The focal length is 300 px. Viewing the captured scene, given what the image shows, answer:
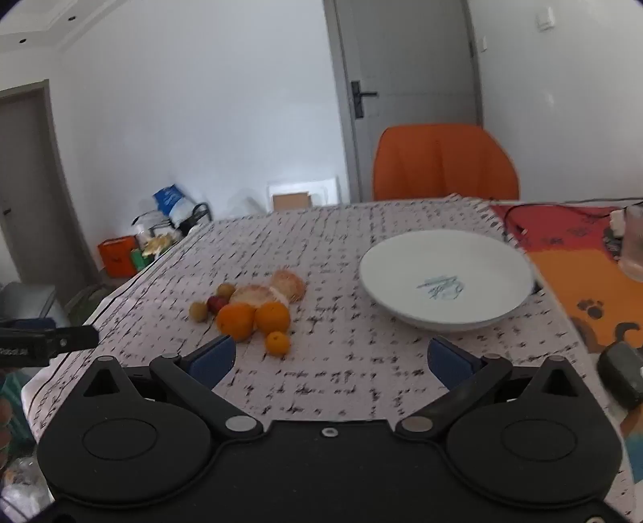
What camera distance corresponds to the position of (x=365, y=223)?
0.551 metres

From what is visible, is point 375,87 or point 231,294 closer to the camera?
point 231,294

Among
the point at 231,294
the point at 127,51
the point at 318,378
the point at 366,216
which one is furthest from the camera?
the point at 127,51

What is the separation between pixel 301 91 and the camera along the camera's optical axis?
159.5 centimetres

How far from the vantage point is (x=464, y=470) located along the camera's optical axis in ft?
0.128

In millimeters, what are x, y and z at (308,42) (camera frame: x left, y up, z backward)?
(130, 1329, -1433)

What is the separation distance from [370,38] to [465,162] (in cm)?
115.9

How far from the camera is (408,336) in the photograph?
11.47 inches

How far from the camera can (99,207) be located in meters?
2.101

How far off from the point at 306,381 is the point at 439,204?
0.490 m

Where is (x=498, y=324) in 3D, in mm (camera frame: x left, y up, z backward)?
(-179, -63, -279)

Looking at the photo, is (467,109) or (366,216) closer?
(366,216)

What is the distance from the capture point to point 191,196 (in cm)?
200.3

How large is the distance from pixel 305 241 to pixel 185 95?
184.3 cm

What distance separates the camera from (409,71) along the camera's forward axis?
145.8 cm

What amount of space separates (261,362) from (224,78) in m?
1.933

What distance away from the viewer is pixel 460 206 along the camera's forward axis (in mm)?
580

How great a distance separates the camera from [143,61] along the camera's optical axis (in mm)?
1490

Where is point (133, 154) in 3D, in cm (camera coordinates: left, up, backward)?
(153.5, 86.3, -186.1)

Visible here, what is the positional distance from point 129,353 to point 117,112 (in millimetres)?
2373

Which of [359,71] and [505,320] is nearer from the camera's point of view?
[505,320]

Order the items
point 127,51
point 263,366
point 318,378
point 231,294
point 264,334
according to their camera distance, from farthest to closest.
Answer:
point 127,51, point 231,294, point 264,334, point 263,366, point 318,378

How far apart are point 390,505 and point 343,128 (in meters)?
1.857
